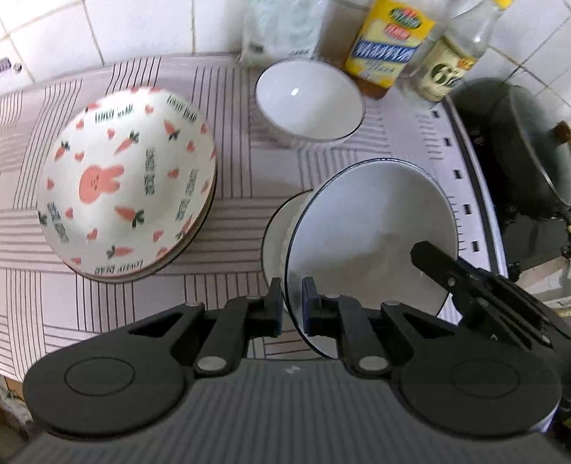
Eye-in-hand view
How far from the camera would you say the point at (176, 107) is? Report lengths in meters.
About 0.235 m.

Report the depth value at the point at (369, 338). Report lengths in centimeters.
About 7.2 cm.

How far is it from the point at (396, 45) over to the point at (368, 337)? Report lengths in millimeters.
About 318 mm.

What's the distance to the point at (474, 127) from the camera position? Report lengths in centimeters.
About 41.7 cm.

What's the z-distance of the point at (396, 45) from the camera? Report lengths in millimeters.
About 246 mm.

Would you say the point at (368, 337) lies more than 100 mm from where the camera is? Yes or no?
No.

